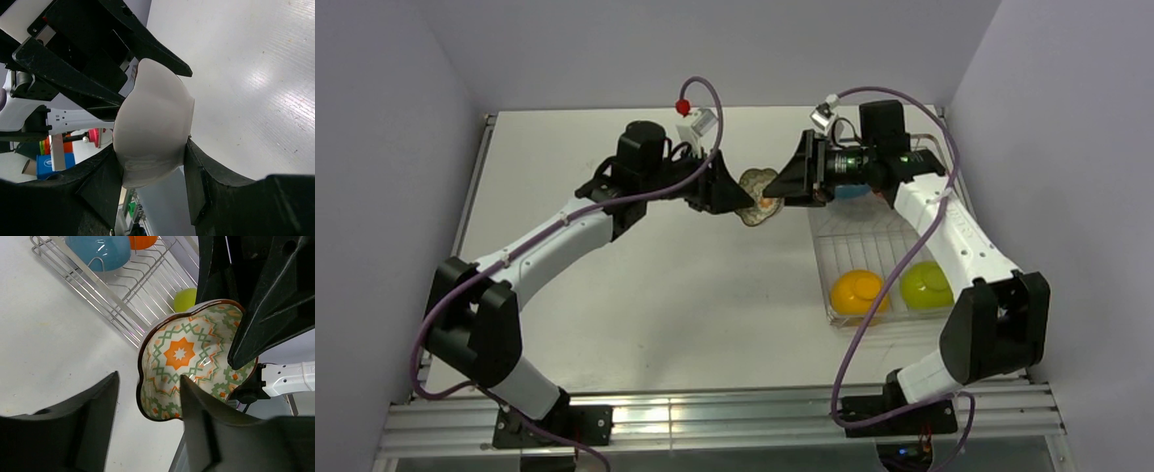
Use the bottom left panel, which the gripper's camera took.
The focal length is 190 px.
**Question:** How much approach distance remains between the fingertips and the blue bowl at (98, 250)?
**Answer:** 0.248 meters.

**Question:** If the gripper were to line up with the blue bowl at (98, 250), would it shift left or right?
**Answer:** Left.

